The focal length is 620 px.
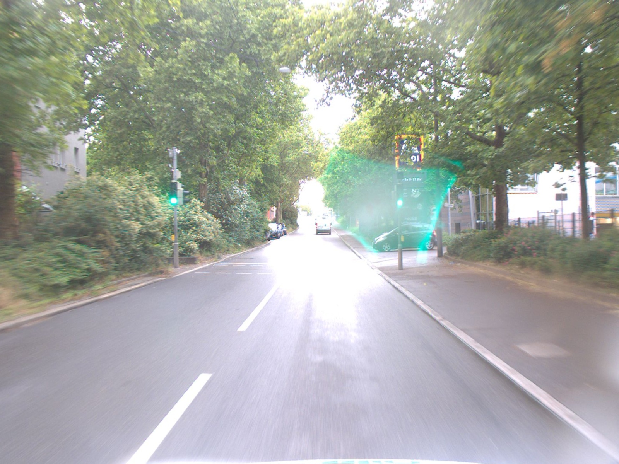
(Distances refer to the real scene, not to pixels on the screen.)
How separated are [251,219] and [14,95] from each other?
31902mm

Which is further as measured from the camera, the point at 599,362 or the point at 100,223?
the point at 100,223

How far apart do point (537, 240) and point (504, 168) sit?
382 cm

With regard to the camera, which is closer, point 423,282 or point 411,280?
point 423,282

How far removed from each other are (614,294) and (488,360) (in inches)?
216

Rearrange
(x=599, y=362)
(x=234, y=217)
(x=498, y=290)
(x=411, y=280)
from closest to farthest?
(x=599, y=362), (x=498, y=290), (x=411, y=280), (x=234, y=217)

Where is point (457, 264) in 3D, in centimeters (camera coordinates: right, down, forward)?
(556, 116, 2328)

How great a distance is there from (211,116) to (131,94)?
1244 centimetres

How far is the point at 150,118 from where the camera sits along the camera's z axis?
107 feet

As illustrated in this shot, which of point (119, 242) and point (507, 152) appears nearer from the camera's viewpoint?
point (119, 242)

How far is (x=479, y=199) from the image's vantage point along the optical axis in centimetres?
4547

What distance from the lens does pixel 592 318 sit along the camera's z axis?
9690mm

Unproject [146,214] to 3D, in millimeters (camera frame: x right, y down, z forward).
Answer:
(-4567, -460, 17807)

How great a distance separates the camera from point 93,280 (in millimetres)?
14368

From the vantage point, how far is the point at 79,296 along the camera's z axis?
42.1 feet

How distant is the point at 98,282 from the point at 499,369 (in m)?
10.2

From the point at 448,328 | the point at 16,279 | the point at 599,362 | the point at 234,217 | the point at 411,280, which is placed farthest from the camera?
the point at 234,217

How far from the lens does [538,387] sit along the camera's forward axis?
6067mm

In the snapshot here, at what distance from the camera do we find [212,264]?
2524 centimetres

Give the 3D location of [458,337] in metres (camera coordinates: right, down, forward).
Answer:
(2.14, 1.45, 8.89)

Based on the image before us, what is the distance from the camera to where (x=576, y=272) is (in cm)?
1373

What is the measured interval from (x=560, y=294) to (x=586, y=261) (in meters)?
1.01

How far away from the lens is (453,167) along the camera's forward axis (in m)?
23.3
